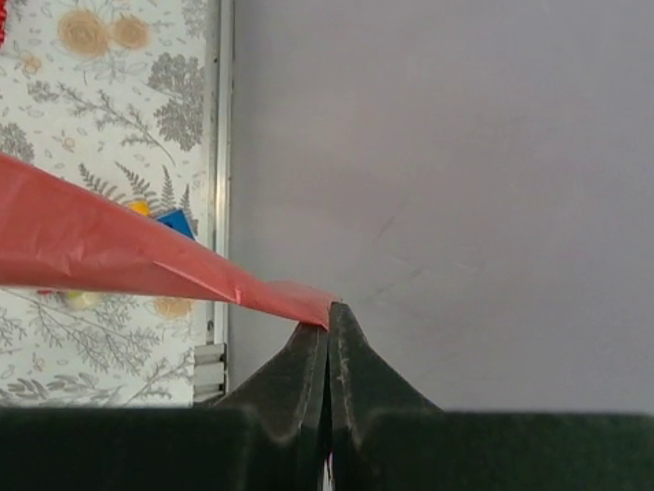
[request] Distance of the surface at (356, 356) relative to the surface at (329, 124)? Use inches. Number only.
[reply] 14.8
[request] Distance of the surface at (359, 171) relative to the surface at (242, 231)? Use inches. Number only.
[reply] 6.8
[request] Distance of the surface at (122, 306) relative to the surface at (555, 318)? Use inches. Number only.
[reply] 13.8
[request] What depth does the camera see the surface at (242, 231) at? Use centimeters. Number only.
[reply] 55.2
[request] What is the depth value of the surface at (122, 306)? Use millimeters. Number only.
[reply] 472
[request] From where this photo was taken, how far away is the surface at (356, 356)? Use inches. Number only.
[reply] 4.0
